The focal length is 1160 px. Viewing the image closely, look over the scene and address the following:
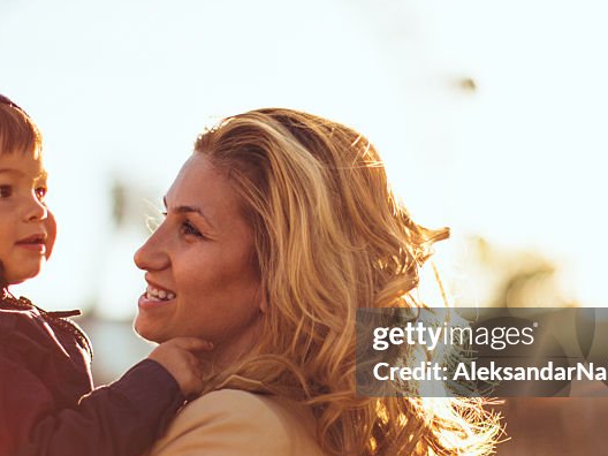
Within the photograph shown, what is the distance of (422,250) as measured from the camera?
2.83 m

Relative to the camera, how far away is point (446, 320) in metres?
3.00

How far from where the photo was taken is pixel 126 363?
2376cm

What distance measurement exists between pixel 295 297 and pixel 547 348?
12.5ft

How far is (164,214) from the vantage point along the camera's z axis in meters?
2.80

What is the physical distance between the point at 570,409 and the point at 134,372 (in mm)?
27259

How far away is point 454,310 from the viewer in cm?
311

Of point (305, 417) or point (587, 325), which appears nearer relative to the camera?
point (305, 417)

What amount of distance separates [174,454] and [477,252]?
24.7 ft

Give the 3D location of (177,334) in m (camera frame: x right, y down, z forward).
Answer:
(-0.29, 0.24, 2.60)

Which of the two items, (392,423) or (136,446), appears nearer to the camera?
(136,446)

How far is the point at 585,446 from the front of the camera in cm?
2823

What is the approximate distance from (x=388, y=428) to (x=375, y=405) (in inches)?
3.7

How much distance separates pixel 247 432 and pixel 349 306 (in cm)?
44

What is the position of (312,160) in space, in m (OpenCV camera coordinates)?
(0.02, -0.15, 2.62)

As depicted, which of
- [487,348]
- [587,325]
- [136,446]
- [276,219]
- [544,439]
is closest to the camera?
[136,446]

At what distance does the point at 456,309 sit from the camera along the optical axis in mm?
3156

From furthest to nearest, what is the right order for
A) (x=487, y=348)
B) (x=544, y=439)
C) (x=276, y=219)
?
(x=544, y=439) > (x=487, y=348) > (x=276, y=219)

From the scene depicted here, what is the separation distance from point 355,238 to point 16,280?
770mm

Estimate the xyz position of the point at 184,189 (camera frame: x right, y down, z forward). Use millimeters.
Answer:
(-275, -89, 2652)

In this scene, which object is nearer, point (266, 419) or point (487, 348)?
point (266, 419)

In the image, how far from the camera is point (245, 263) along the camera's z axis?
103 inches

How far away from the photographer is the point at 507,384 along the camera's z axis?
3854mm
